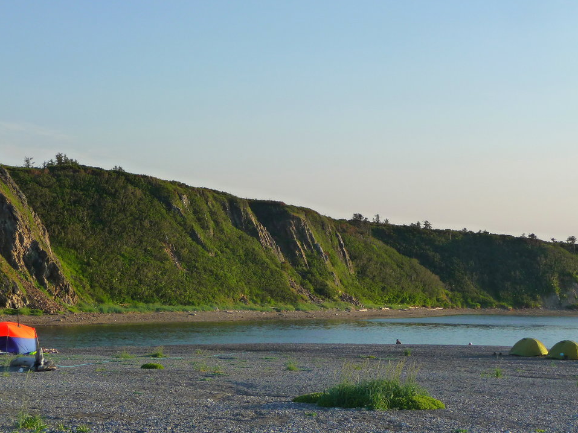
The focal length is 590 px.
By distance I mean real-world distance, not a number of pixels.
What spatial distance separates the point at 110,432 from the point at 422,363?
23.3 metres

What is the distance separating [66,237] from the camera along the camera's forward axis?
72.9 m

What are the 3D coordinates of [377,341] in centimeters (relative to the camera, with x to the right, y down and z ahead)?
(781, 1112, 5289)

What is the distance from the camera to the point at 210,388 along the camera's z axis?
18.9m

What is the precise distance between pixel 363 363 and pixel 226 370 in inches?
299

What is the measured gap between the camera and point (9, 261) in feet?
194

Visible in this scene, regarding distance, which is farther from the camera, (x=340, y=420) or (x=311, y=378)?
(x=311, y=378)

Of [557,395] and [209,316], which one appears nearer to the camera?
[557,395]

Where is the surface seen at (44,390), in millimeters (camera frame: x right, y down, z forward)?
(-7153, 5109, 17329)

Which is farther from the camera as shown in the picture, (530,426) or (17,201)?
(17,201)

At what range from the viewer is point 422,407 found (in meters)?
14.7

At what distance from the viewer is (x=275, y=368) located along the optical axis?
27.4 meters

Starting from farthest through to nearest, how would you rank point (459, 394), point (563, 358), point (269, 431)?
point (563, 358), point (459, 394), point (269, 431)

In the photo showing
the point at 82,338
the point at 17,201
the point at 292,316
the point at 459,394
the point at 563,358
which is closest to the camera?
the point at 459,394

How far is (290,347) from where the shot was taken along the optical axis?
4276cm

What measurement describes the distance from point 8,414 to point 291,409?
21.0 feet

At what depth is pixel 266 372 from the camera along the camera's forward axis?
82.4ft

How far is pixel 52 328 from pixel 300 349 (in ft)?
73.1

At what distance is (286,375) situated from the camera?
78.5 feet

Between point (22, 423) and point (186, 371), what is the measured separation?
1300 centimetres

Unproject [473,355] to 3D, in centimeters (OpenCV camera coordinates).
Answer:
(1171, 883, 3791)

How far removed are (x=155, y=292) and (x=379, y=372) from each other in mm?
55475

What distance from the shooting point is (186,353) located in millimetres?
35660
